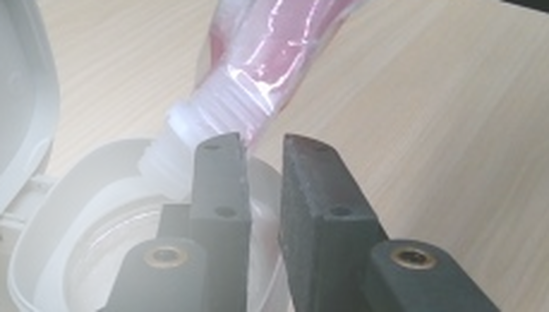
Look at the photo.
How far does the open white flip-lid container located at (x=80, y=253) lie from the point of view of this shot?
16.2 centimetres.
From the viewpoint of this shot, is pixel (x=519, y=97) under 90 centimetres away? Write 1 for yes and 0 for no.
1
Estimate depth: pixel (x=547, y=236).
About 28.3 centimetres.
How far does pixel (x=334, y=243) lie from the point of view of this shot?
Approximately 8.2 centimetres.
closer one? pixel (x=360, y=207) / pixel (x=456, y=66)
The closer one is pixel (x=360, y=207).
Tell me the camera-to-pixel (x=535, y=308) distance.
Depth: 25.0 centimetres.
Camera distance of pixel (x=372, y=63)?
I'd estimate 39.7 centimetres.
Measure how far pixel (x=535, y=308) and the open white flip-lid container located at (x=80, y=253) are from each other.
Around 20.8 centimetres.
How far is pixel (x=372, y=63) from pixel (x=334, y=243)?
Roughly 33.2 centimetres.
